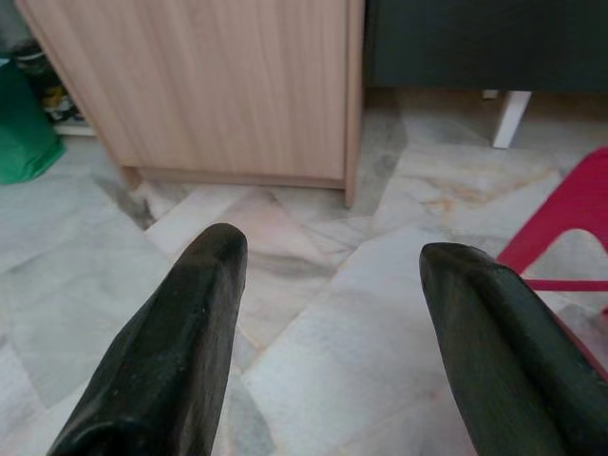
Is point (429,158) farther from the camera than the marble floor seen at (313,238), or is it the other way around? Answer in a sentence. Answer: Of point (429,158) and the marble floor seen at (313,238), the more distant from the viewpoint is point (429,158).
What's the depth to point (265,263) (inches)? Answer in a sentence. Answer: In this image, the depth of point (265,263) is roughly 31.6 in.
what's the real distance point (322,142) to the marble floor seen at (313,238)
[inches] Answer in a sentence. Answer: The distance of point (322,142) from the marble floor seen at (313,238) is about 8.2 in.
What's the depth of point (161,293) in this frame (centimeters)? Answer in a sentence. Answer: Point (161,293) is at a depth of 6.8 cm.
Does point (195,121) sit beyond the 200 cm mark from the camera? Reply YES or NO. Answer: NO
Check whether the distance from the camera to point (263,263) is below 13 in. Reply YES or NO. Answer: NO
